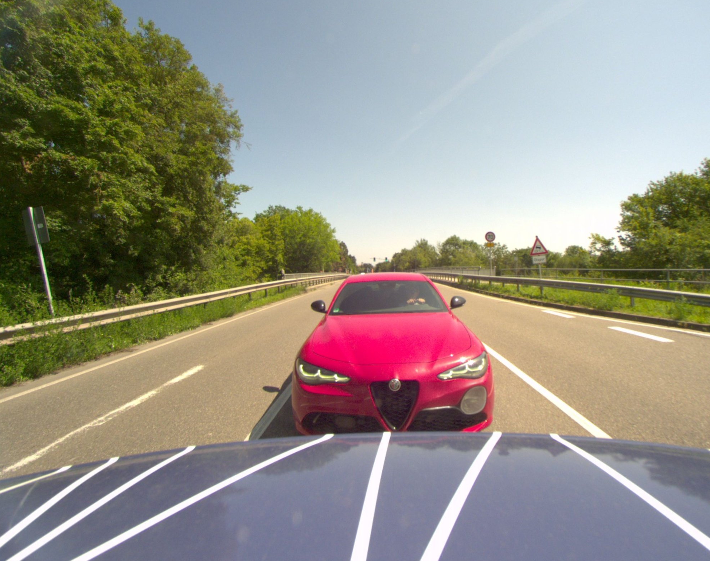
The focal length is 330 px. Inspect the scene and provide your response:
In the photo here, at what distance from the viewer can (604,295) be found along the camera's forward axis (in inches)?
356

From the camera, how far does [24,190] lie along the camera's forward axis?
9.42 metres

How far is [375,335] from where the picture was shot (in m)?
3.38

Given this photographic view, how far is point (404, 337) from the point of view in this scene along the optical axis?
10.7 ft

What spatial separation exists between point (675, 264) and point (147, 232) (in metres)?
29.4

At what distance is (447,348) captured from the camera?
3047mm

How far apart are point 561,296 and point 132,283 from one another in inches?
610

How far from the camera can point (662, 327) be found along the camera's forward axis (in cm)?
700

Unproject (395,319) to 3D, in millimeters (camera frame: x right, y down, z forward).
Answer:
(609, 553, 4662)

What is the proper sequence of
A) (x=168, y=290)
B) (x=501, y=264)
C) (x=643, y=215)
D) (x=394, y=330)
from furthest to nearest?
1. (x=501, y=264)
2. (x=643, y=215)
3. (x=168, y=290)
4. (x=394, y=330)

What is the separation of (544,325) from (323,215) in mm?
67206

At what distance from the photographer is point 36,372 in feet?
17.9

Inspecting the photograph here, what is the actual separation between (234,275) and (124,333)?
10.2 metres

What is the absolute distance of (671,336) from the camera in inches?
248

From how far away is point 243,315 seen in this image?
1257cm

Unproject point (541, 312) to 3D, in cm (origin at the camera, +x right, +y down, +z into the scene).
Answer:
(637, 107, 1049)

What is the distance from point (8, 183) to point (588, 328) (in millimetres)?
14743

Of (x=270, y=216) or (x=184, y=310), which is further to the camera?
(x=270, y=216)

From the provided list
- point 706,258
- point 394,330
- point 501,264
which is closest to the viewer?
point 394,330

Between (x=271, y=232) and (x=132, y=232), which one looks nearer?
(x=132, y=232)

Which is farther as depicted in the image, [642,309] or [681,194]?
[681,194]

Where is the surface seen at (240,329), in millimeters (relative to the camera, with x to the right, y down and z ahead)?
(-3208, 1383, 9862)

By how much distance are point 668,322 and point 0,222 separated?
54.0 feet
